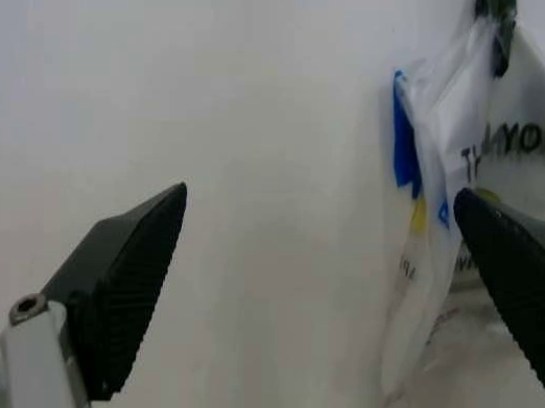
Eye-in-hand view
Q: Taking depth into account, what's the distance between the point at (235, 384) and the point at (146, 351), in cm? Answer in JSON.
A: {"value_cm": 13.7}
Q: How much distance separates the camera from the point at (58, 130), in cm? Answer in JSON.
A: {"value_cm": 43.4}
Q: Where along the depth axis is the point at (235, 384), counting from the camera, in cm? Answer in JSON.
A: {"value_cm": 52.8}
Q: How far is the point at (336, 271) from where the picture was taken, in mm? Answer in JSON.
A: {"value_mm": 496}
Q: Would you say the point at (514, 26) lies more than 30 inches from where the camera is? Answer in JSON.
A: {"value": false}
